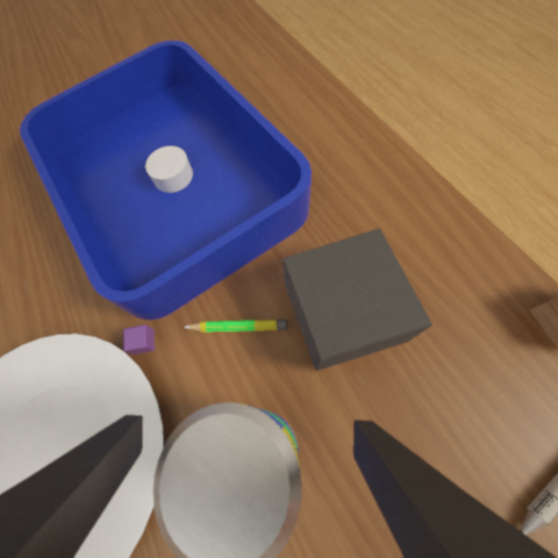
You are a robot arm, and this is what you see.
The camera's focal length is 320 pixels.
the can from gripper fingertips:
2.3 centimeters
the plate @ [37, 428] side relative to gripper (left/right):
left
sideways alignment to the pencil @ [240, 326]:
left: 1.1 centimeters
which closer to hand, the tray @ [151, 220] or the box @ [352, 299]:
the box
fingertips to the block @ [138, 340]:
left: 9.1 centimeters, then up: 1.4 centimeters, then forward: 12.4 centimeters
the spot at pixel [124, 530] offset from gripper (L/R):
left: 8.3 centimeters
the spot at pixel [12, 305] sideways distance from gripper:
left: 22.9 centimeters
